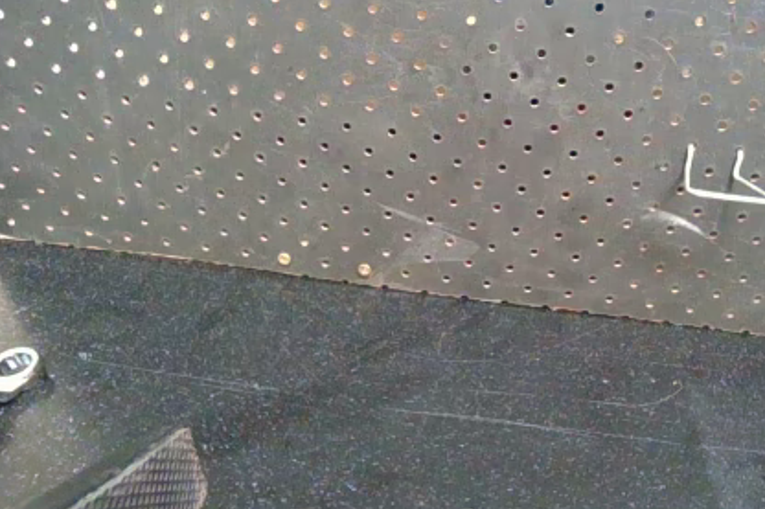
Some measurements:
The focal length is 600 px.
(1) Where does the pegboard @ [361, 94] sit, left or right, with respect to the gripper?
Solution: Left
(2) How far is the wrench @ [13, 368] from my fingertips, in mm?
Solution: 313 millimetres
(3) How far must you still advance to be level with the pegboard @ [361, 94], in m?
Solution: 0.259 metres
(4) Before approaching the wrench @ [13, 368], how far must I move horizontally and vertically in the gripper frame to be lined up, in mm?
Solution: 245 millimetres left, then 119 millimetres down
